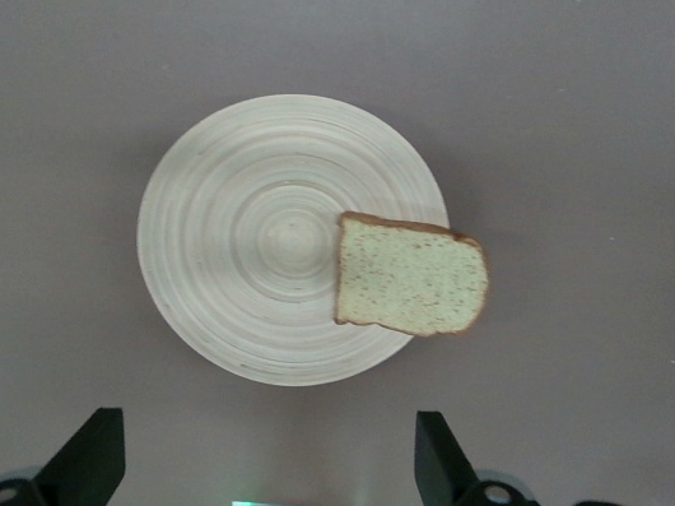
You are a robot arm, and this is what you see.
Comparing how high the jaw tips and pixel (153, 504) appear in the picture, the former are higher.
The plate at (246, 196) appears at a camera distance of 48 centimeters.
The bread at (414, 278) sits 32 centimeters from the gripper's fingertips.
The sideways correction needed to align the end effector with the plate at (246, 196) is 5 centimeters to the left.
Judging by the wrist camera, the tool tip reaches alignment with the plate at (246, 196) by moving up.
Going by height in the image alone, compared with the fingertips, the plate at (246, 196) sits higher.
